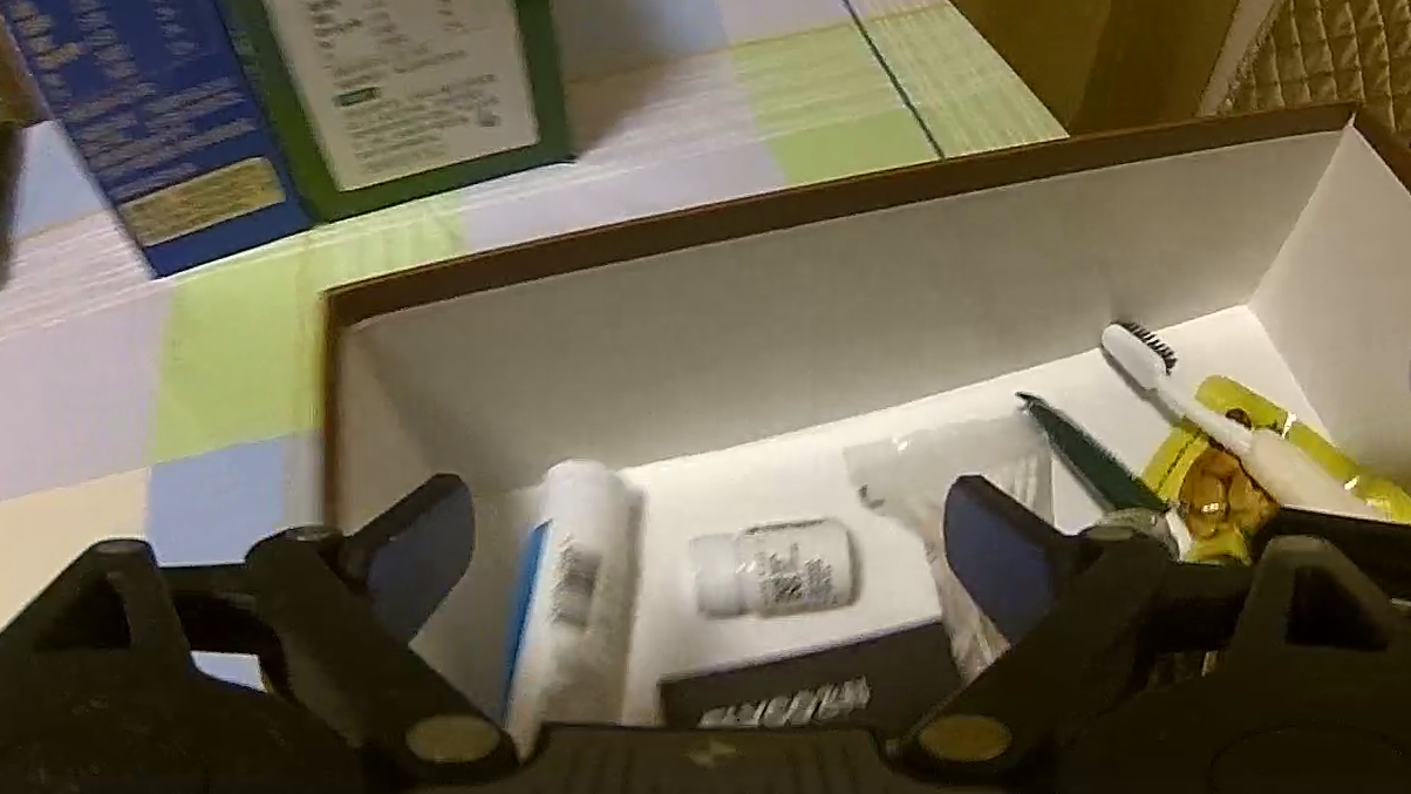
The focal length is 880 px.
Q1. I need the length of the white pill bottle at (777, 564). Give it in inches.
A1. 2.0 in

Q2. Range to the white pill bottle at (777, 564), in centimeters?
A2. 25.3 cm

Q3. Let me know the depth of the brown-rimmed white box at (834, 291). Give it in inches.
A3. 9.7 in

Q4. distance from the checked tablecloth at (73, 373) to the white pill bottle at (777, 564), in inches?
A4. 12.6 in

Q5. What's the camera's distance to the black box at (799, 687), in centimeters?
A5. 20.5 cm

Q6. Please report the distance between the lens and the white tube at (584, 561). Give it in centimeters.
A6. 24.6 cm

